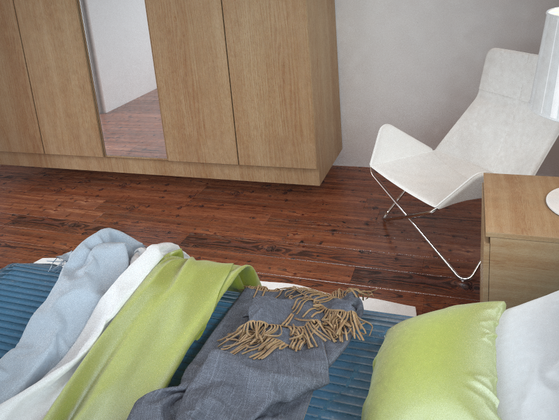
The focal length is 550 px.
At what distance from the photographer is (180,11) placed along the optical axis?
270cm

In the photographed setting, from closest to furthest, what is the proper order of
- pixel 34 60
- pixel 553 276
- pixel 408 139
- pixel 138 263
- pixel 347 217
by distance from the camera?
pixel 553 276
pixel 138 263
pixel 408 139
pixel 347 217
pixel 34 60

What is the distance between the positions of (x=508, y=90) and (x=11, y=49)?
2.78 metres

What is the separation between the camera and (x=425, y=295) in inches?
88.2

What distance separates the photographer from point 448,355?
3.99ft

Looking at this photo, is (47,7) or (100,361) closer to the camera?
(100,361)

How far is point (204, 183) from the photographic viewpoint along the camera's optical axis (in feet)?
11.1

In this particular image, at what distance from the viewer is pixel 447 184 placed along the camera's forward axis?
7.99ft

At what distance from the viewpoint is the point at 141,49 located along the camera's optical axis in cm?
289

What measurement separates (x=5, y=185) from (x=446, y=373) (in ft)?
10.7

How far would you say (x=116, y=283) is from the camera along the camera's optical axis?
1.72 meters

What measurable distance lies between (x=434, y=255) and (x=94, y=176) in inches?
88.3

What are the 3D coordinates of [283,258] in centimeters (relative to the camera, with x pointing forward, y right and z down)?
(256, 2, 21)

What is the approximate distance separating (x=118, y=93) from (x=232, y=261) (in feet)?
4.04

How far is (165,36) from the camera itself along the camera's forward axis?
2793mm

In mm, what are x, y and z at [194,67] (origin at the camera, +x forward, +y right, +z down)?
(2821, -449, -742)

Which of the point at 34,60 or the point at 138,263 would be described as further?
the point at 34,60

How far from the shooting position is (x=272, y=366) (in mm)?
1384

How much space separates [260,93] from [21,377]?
67.7 inches

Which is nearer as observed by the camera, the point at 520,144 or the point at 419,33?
the point at 520,144

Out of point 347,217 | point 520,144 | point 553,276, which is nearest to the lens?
point 553,276

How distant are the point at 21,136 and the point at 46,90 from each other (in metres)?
0.40

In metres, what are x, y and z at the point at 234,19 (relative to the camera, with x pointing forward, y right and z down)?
(2.63, -0.23, -0.94)
